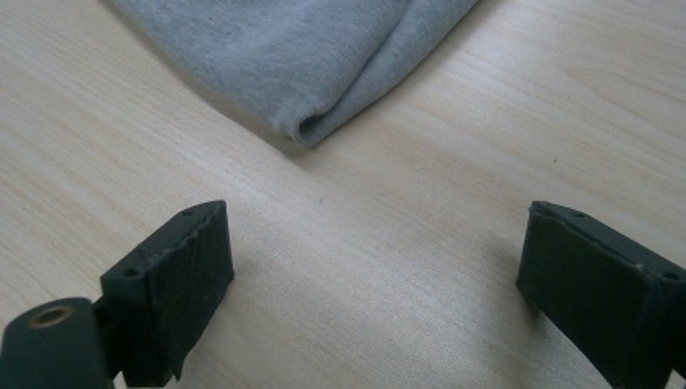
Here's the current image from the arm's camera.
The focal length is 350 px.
How far are the spot at column 180, row 120 and the spot at column 495, row 109 from each other (centimeters)? No need to be exact. Answer in JSON.
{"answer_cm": 12}
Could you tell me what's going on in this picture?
A piece of plain grey fabric lies at the top of the view on a light wood-grain surface, with one folded corner pointing towards the camera. Two black gripper fingers reach in from the lower left and lower right, with nothing held between them.
Is the point at pixel column 311, row 125 or is the spot at column 311, row 331 the farther one from the camera? Answer in JSON.
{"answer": "point at pixel column 311, row 125"}
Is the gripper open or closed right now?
It's open
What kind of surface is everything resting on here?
A pale, wood-grained surface
